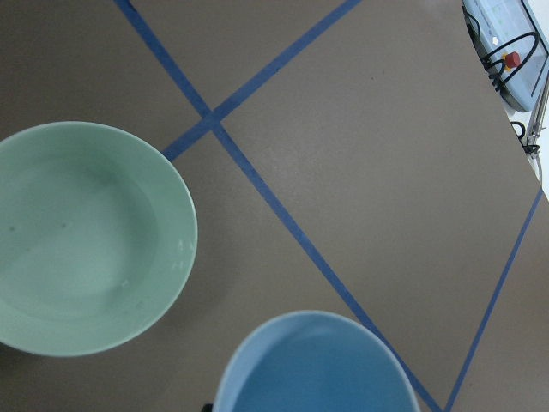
Report the depth value at point 524,332. Report lengths in centimetres.
Answer:
53.1 centimetres
Tell me how far it is between point 69,40 and point 260,157. Report lengths in centimetres.
Answer:
15.4 centimetres
Please estimate how far point 491,236 lies from point 435,137. Report lengths in centimetres.
Answer:
15.7 centimetres
Which is the closer of the two, point 69,40 or point 338,164?
Answer:
point 69,40
